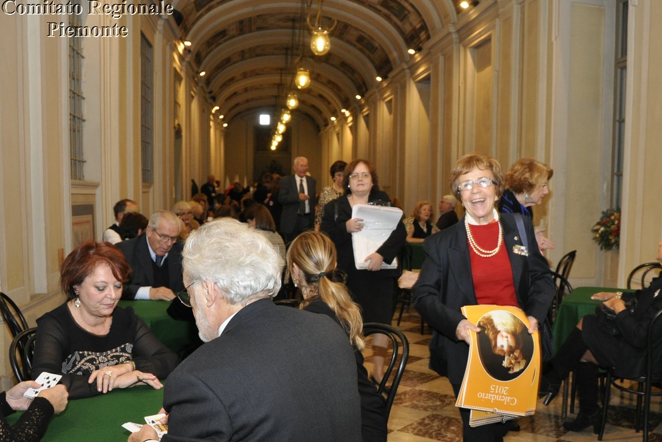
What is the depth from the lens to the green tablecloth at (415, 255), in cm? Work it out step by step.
Opposite edges: (415, 241), (416, 269)
Actual span across the line of sight ≈ 35.4 cm
Span in pixels = √((416 - 415)² + (269 - 241)²) = 28 px
Focal length ≈ 700 px
Depth = focal length × actual span / span in pixels = 700 × 35.4 / 28 = 885.0 cm
